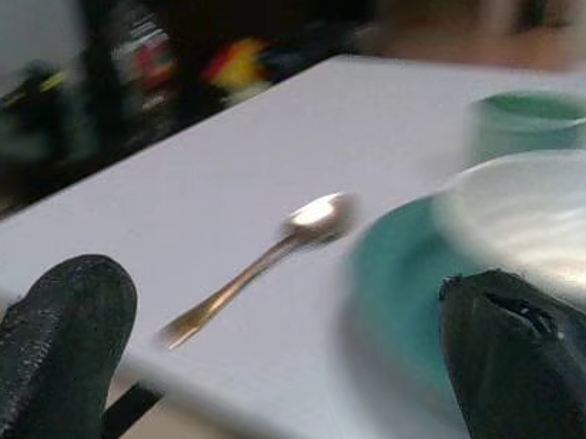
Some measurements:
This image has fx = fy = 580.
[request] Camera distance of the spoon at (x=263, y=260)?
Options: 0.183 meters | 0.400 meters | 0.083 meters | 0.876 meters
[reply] 0.400 meters
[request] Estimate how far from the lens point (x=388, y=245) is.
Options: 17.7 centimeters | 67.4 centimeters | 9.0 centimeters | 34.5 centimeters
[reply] 34.5 centimeters
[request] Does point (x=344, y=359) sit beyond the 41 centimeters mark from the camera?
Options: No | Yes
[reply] No
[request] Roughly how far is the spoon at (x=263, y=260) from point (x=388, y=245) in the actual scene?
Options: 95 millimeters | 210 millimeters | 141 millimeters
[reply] 95 millimeters
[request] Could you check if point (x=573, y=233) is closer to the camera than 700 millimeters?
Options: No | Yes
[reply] Yes
